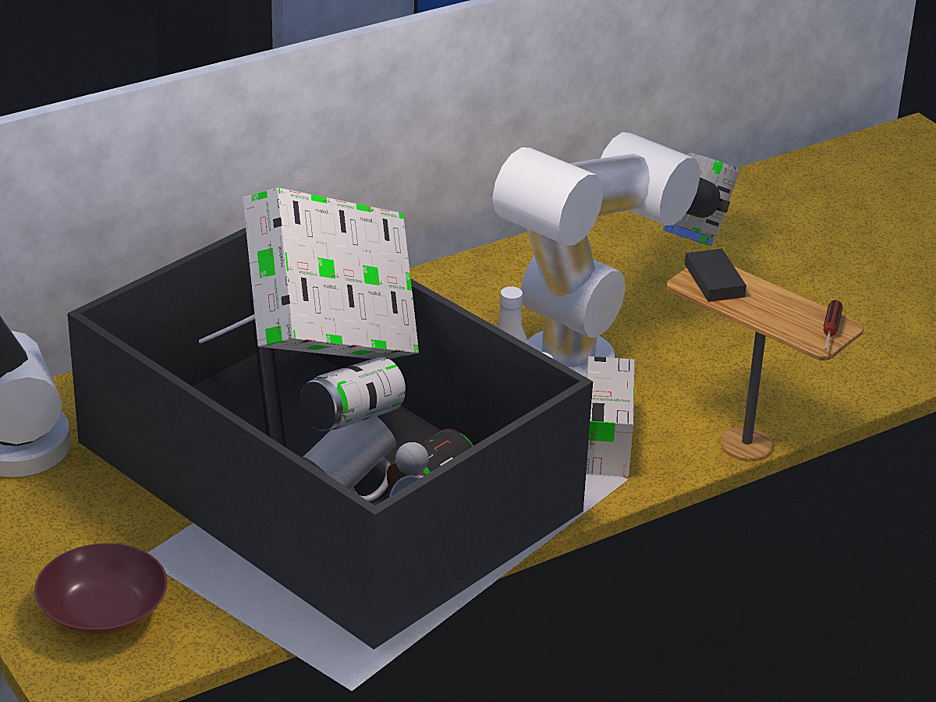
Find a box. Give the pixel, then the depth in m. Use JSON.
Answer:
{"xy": [611, 416], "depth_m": 3.143}

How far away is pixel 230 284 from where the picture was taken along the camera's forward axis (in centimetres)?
328.7

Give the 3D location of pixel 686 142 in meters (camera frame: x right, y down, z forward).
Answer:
(0.375, -0.358, 3.891)

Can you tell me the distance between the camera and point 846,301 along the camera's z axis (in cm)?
356.7

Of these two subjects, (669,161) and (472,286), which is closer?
(669,161)

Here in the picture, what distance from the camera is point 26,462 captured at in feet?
10.258

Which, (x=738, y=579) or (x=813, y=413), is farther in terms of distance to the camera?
(x=738, y=579)

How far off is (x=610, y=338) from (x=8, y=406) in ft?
3.047

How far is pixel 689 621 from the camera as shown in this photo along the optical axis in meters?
4.065

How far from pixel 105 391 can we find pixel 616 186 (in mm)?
764

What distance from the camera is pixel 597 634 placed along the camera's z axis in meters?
4.029

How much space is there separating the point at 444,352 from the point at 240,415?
32.3 centimetres

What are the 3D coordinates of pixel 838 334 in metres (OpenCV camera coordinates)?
(0.499, -0.023, 3.058)

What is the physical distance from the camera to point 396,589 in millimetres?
2856

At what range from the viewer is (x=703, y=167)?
11.458 feet

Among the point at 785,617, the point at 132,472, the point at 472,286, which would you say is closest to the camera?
the point at 132,472

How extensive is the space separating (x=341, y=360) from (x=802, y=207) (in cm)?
90.2

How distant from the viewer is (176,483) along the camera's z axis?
3.061 metres
